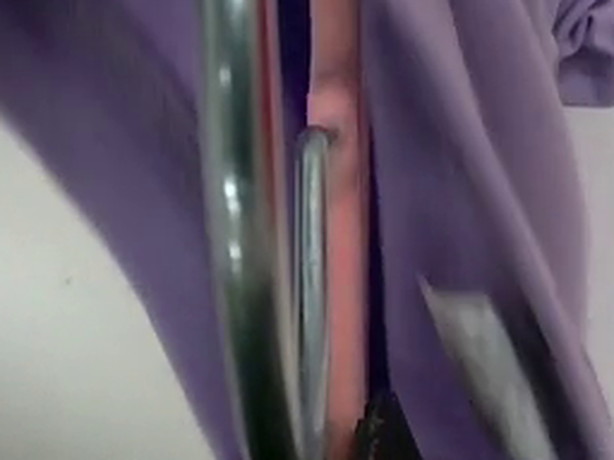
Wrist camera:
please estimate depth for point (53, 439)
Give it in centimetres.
43.0cm
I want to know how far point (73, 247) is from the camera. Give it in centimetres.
47.2cm
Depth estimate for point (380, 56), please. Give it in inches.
4.8in
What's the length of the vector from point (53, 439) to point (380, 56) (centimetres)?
35.0cm
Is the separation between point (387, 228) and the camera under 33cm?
yep
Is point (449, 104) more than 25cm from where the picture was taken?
nope
